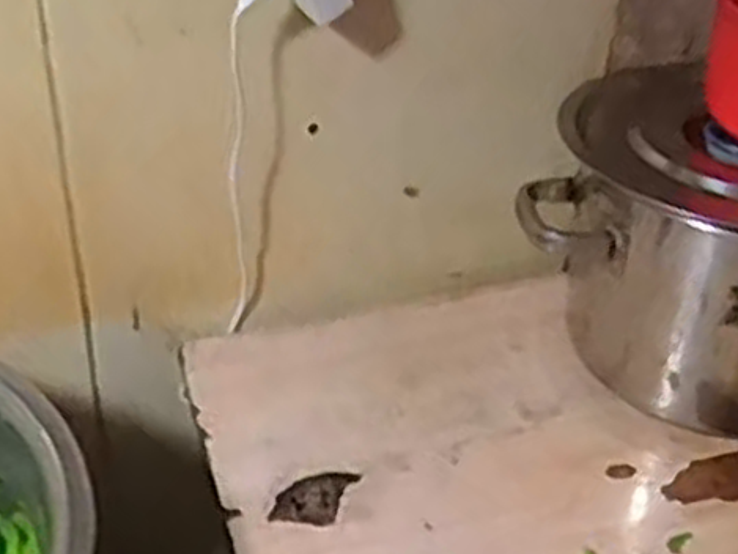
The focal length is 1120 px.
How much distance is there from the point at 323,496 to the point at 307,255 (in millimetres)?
256

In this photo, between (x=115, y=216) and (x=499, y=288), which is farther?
(x=499, y=288)

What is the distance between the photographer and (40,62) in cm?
87.8

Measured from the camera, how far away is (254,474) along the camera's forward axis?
2.986ft

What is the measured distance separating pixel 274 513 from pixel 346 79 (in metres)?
0.368

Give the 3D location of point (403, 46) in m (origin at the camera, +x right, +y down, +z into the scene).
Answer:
(0.030, -0.197, 0.960)

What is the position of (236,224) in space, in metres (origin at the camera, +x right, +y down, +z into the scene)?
(-0.117, -0.047, 1.001)

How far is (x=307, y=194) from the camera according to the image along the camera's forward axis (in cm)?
101.8

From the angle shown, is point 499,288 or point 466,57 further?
point 499,288

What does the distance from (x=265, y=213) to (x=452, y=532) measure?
1.104 ft

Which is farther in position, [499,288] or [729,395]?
[499,288]

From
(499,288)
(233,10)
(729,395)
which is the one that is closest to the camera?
(233,10)

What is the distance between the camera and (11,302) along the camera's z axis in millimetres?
976

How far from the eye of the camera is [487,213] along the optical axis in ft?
3.586

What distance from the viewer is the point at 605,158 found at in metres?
0.884

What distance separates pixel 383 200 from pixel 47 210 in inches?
11.79

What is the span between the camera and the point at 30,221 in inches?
37.46

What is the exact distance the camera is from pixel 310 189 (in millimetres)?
1017

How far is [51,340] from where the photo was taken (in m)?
0.999

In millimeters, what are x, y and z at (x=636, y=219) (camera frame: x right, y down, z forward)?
(207, -45, 860)

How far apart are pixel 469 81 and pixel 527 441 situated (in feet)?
1.062

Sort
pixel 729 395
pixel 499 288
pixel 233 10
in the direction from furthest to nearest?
pixel 499 288, pixel 729 395, pixel 233 10

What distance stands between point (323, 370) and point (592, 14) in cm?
39.6
